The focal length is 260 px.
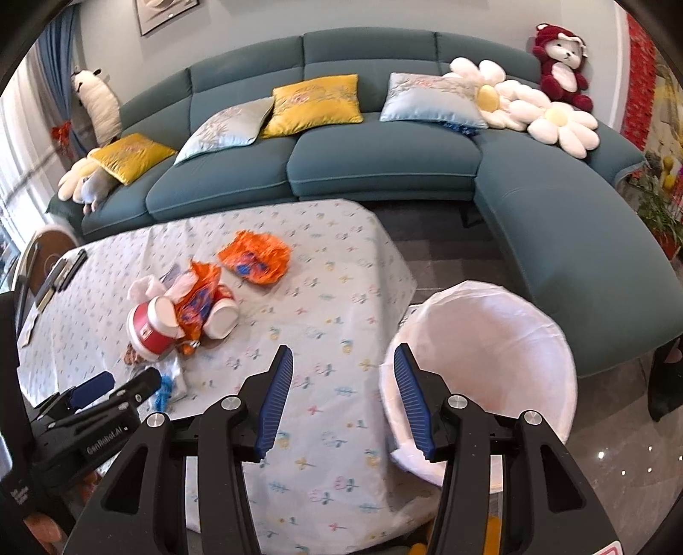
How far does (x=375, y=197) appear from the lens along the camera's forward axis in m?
0.963

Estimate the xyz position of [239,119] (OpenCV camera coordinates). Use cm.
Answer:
(-45.5, -73.1, 92.4)

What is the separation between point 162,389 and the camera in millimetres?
272

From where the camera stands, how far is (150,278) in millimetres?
326

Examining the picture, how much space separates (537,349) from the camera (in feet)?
0.956

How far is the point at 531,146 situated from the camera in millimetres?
770

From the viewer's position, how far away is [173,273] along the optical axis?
0.365 metres

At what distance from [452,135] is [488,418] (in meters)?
1.045

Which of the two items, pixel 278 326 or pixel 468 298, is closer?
pixel 468 298

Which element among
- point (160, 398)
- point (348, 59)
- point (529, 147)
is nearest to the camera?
point (160, 398)

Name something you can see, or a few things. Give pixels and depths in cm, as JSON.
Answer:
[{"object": "teal corner sofa", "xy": [384, 167], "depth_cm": 83.9}, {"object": "white-lined bin", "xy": [491, 354], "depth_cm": 37.9}]

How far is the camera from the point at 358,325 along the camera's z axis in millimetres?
336

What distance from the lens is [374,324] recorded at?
13.21 inches

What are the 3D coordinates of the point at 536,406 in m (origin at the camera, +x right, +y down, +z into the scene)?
(0.276, 0.170, 0.273)

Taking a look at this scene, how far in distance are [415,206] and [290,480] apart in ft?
3.947

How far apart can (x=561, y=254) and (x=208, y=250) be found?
759 mm

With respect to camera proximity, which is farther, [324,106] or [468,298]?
[324,106]

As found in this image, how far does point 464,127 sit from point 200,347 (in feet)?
3.737
